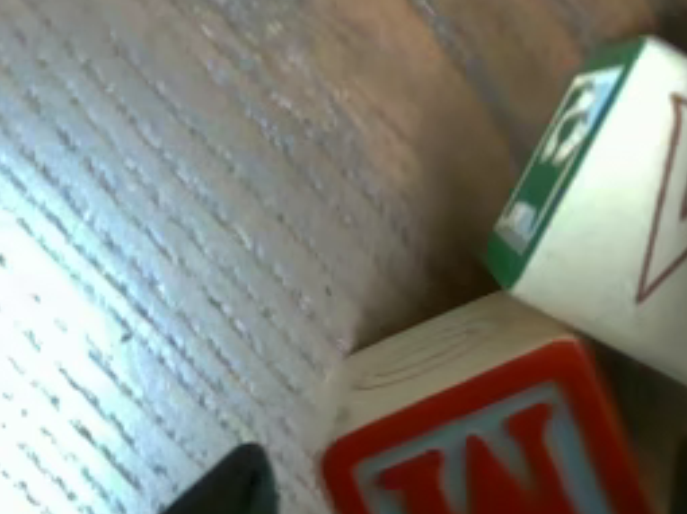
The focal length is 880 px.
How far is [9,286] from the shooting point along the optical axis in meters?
0.119

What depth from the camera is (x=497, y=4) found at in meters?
0.110

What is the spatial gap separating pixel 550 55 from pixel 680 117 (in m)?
0.032

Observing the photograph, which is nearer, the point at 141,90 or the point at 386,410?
the point at 386,410

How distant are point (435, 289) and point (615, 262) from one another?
1.40 inches

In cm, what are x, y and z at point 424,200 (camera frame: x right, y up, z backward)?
(1.1, 0.8, -11.5)

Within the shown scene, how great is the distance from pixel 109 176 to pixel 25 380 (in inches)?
1.14

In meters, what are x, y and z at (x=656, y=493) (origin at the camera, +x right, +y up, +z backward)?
(0.044, -0.033, -0.120)

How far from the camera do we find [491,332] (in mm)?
100

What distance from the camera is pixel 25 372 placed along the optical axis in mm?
121

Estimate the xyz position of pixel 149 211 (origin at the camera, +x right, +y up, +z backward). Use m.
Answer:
(-0.024, 0.006, -0.116)

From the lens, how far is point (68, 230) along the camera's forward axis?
11.7 centimetres

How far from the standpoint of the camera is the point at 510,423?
0.290ft

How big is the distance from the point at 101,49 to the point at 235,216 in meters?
0.027

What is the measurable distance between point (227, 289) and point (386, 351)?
2.2cm

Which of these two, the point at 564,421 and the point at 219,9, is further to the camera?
the point at 219,9

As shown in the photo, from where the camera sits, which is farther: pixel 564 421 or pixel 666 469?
pixel 666 469

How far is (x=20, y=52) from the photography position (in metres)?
0.114

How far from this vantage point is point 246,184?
115 millimetres

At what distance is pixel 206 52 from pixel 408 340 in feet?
0.147

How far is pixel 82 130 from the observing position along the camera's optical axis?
0.115 meters
